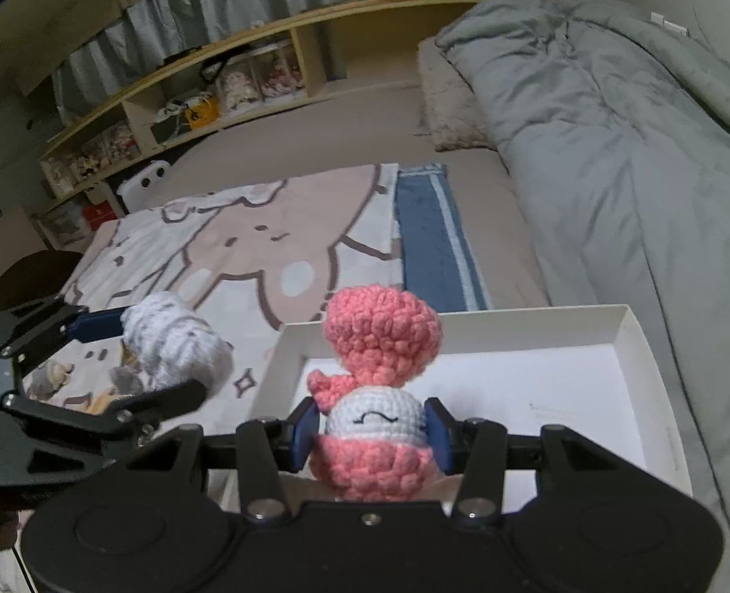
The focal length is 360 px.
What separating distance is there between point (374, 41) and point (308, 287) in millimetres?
1106

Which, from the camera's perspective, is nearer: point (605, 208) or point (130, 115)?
point (605, 208)

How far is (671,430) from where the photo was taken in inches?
6.73

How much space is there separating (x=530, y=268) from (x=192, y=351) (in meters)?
0.38

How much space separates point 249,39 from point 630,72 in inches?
39.93

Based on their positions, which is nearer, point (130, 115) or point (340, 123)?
point (340, 123)

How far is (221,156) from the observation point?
875 millimetres

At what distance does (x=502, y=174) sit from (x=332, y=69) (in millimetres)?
935

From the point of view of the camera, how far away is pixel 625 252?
0.907 feet

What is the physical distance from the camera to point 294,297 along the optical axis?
42.1 cm

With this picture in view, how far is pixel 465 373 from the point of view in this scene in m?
0.30

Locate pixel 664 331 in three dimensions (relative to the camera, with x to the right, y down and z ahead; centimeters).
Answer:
(24.3, 2.4, 21.6)

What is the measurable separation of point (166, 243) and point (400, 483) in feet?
2.10

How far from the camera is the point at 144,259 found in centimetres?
57.7

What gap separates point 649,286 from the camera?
9.56 inches

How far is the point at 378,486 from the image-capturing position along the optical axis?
10.3 centimetres

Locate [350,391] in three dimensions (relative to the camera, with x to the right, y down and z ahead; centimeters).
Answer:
(-0.5, 3.5, 13.0)

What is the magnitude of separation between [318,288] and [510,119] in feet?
1.31

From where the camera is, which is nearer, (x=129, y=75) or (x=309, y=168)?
(x=309, y=168)

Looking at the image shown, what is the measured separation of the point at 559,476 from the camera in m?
0.06

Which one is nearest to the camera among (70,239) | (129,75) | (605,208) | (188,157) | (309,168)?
(605,208)

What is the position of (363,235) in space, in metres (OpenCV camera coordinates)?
(-0.002, -0.080, 0.465)

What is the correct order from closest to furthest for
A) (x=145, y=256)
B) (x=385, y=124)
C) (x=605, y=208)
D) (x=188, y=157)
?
(x=605, y=208), (x=145, y=256), (x=385, y=124), (x=188, y=157)
